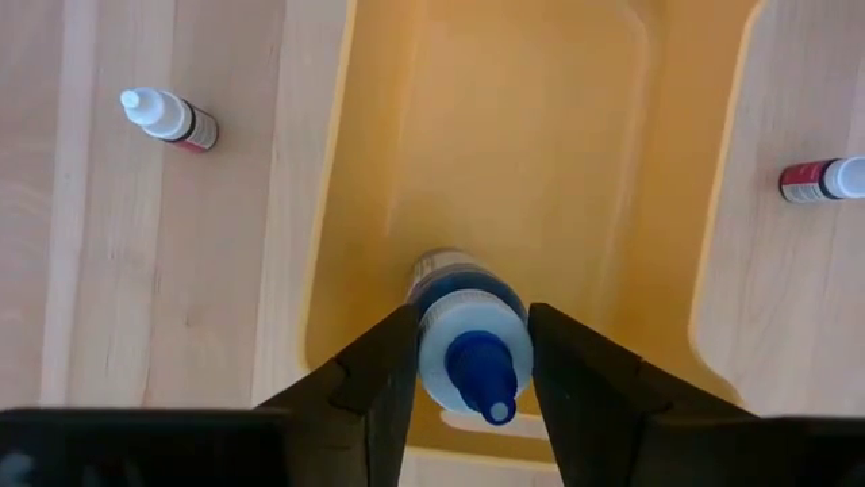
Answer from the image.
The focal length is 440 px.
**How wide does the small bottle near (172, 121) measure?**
17 millimeters

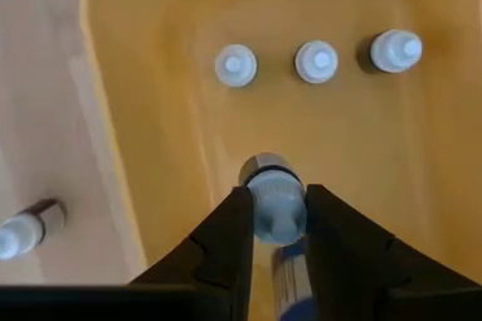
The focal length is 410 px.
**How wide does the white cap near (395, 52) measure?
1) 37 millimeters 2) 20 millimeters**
2)

